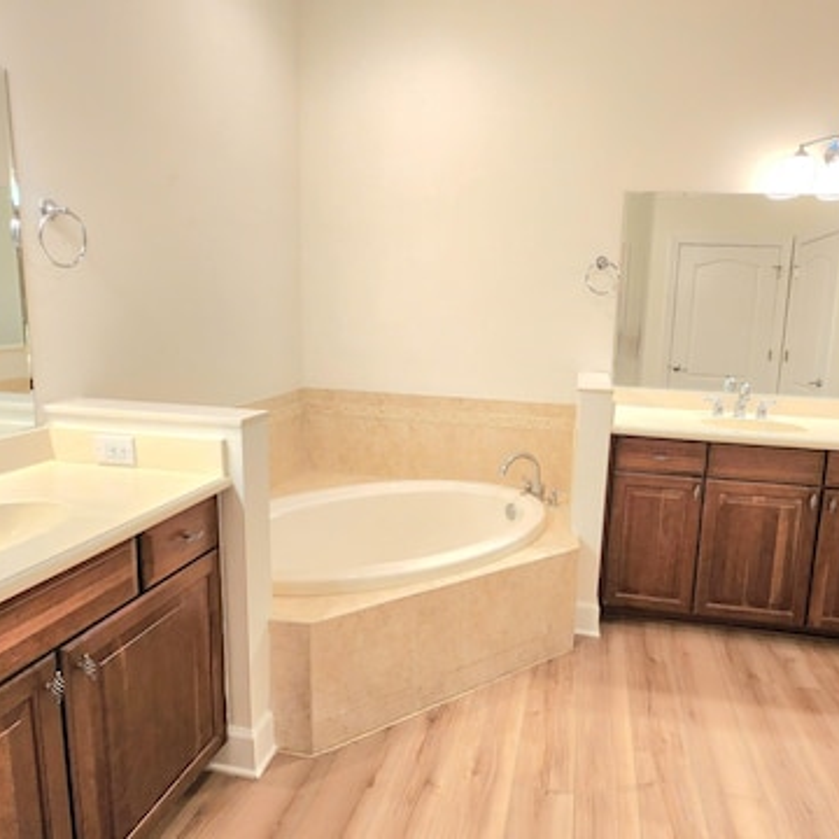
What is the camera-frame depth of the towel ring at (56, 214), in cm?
182.3
